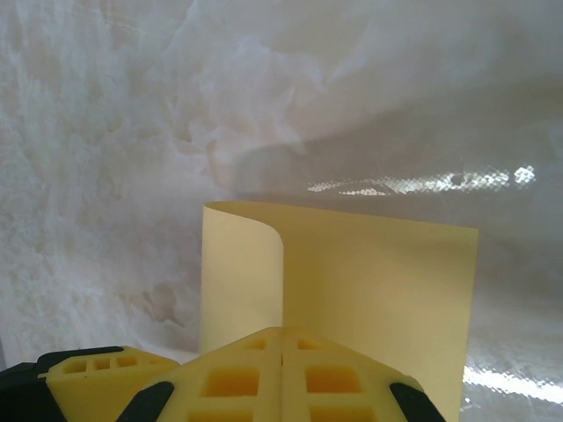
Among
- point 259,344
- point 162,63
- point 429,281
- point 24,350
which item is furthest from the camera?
point 24,350

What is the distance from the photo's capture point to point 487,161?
0.097 meters

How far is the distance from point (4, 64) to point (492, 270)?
42.3cm

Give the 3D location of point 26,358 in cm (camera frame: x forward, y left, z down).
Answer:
(45.9, 34.2, 19.3)

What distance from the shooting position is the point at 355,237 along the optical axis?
0.120 meters

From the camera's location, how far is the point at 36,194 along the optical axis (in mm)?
330

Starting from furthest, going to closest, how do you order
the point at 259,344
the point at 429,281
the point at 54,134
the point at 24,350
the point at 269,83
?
the point at 24,350 → the point at 54,134 → the point at 269,83 → the point at 429,281 → the point at 259,344

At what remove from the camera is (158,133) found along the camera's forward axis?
7.45 inches

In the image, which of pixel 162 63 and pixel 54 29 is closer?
pixel 162 63

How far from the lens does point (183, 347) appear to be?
0.692 feet

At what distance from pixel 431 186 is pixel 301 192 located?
0.049m

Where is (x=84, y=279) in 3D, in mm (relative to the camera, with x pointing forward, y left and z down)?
(289, 166, 54)

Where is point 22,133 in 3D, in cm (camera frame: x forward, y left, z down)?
(32.5, 24.7, -7.8)

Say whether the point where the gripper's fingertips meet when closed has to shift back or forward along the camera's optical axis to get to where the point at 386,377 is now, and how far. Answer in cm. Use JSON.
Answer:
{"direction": "back", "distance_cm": 2.9}

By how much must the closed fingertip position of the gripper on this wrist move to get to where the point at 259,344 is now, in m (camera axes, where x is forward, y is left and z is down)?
(-0.012, 0.006, -0.005)

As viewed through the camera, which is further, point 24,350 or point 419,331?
point 24,350

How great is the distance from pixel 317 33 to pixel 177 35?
8.1 centimetres

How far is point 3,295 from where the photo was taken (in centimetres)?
48.0

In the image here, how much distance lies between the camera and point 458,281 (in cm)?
10.5

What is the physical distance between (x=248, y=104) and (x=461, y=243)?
9.8cm

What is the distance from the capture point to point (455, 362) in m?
0.109

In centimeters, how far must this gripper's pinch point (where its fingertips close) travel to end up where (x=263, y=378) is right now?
2.9

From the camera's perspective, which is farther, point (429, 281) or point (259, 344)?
point (429, 281)

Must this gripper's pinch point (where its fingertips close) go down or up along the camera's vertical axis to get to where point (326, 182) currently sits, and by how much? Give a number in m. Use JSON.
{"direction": "up", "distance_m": 0.047}

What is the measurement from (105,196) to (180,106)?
0.354ft

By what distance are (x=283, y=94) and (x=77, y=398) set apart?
15.8 cm

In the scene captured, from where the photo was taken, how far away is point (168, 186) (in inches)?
7.56
